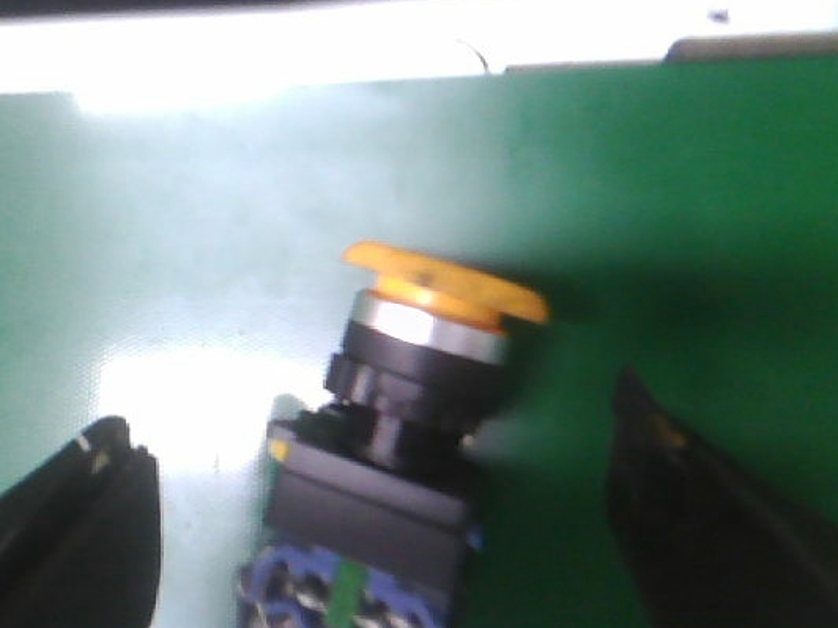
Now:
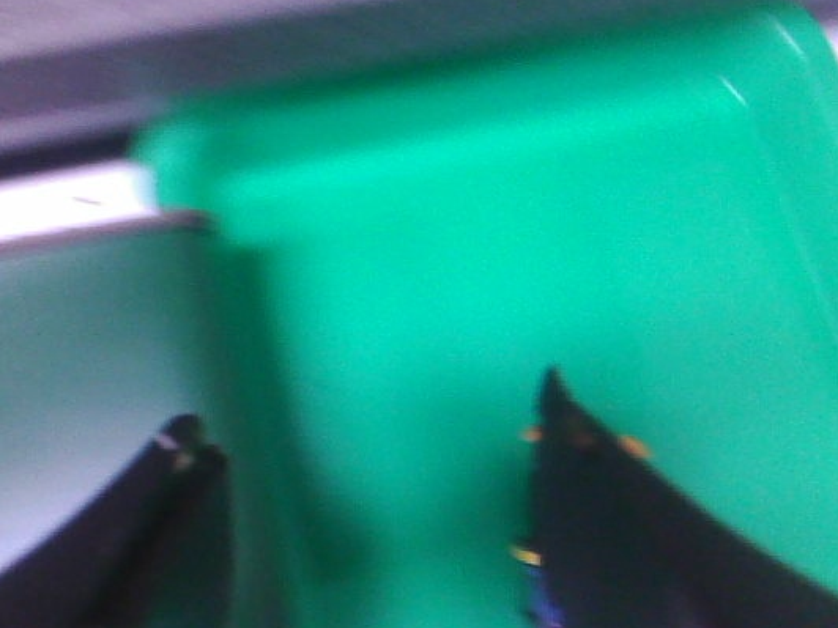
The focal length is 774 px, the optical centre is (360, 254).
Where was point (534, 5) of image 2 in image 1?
out of view
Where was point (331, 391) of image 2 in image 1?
out of view
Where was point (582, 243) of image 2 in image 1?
out of view
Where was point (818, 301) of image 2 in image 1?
out of view
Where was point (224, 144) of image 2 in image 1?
out of view
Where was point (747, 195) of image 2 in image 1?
out of view
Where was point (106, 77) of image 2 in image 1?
out of view
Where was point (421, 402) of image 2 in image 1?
out of view
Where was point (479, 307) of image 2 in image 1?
out of view
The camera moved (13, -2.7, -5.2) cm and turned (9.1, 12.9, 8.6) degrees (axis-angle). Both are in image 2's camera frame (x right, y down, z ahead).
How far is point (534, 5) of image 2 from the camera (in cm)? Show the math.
In image 1: out of view, so can't triangulate
Depth ≈ 25.0 cm
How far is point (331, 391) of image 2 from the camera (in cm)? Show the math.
In image 1: out of view, so can't triangulate
Depth ≈ 28.6 cm
